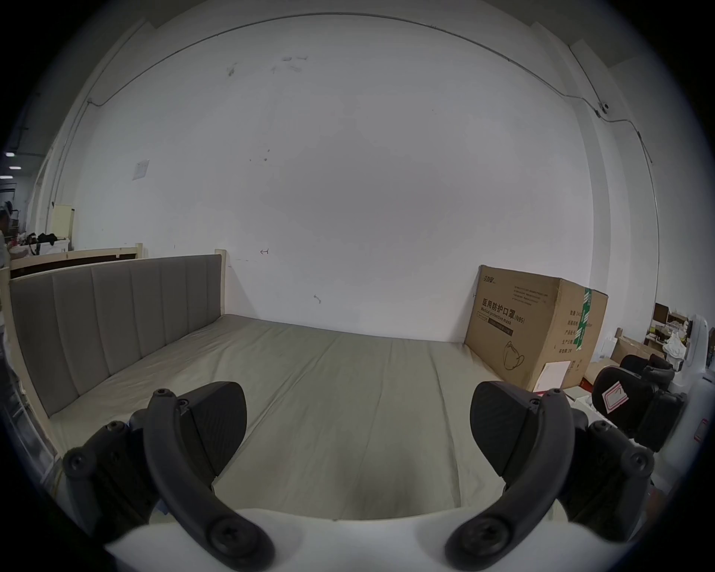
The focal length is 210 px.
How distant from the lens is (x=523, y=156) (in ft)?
3.345

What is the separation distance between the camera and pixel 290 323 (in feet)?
3.851

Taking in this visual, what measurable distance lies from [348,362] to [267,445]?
1.642 ft

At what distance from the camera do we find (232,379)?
56.5 centimetres

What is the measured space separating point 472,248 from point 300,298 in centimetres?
103.9

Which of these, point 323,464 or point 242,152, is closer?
point 323,464

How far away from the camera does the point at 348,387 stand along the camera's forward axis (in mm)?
656

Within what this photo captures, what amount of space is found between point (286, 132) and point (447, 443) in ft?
5.196

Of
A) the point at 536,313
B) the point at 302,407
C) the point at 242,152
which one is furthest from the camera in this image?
the point at 242,152

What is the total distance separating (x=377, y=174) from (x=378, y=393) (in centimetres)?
105.3

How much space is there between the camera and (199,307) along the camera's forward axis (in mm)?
859

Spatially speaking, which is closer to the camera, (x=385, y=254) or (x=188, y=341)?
(x=188, y=341)

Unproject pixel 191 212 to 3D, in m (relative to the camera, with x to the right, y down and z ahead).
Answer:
(-1.072, -0.482, 1.042)

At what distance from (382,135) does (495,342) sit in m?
1.288

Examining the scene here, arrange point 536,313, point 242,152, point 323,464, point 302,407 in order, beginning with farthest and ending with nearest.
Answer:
point 242,152 > point 536,313 > point 302,407 > point 323,464

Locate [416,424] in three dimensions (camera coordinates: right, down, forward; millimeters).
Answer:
(164, 384, 498)

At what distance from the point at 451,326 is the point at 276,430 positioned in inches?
43.55

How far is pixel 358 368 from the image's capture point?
30.88 inches

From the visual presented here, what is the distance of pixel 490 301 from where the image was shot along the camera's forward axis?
1009 millimetres

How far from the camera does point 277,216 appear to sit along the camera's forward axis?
42.40 inches

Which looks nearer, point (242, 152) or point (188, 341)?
point (188, 341)

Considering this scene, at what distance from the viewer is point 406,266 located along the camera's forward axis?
113.9cm

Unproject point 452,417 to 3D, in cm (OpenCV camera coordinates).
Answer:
(29.0, 39.9, 52.8)
